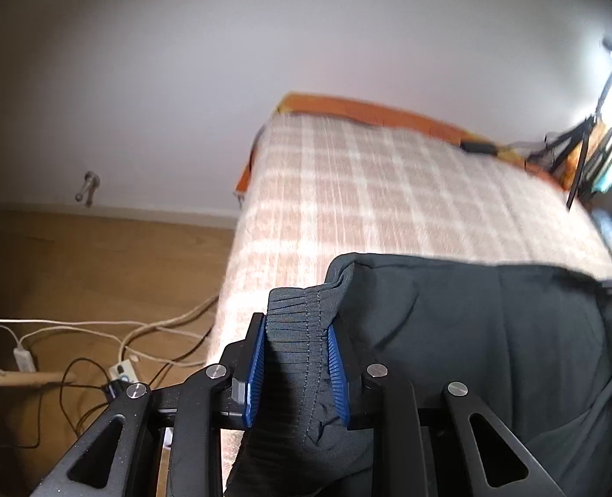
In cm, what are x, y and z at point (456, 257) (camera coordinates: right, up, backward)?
(12.0, -0.7, -18.8)

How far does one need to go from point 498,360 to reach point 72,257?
804mm

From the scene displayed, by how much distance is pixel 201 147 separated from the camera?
42.4 centimetres

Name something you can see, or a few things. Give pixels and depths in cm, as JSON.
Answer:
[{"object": "beige plaid blanket", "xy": [389, 206], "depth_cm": 21.2}, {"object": "elastic waistband", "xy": [302, 310], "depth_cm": 13.8}]

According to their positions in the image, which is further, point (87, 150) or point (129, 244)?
point (129, 244)

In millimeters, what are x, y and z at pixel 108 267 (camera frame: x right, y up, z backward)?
(-458, -44, -495)

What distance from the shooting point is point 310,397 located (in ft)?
0.364

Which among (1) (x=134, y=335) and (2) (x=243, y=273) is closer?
(2) (x=243, y=273)

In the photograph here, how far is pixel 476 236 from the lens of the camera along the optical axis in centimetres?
20.7

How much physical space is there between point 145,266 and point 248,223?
0.457 metres

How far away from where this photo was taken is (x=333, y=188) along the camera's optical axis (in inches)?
8.58

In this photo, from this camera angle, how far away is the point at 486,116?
31.7 centimetres

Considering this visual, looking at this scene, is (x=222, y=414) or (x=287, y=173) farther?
(x=287, y=173)

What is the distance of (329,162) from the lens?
0.238m

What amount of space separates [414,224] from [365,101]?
237mm

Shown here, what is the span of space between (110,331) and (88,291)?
12.2cm

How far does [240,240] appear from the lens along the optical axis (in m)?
0.190

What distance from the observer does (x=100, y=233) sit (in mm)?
538
